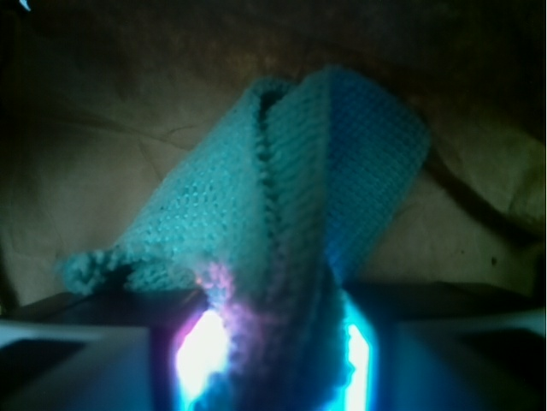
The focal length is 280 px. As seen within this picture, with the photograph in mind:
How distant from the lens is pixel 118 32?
8.2 cm

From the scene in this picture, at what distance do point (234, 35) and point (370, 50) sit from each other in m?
0.040

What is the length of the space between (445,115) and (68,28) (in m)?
0.119

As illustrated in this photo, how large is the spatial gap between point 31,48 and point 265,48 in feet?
0.249

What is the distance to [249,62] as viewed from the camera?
0.081 metres

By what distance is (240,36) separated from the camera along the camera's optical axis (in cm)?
8.1

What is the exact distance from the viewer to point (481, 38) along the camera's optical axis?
0.078m

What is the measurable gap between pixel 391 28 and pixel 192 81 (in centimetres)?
6.1

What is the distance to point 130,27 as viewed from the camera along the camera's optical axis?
0.082 m

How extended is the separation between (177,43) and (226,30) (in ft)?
0.050

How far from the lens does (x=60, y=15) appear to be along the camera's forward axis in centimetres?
8.2

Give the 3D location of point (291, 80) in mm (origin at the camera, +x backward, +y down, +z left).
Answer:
(-80, -37, -9)

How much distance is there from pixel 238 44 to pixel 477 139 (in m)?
0.075

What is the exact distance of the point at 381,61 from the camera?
80mm

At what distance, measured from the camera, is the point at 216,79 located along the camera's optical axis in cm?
8.1

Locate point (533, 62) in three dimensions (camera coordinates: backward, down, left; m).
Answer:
(-0.075, -0.046, -0.085)

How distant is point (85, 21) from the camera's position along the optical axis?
0.082 metres

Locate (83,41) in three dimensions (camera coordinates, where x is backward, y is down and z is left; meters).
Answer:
(-0.082, -0.052, 0.055)
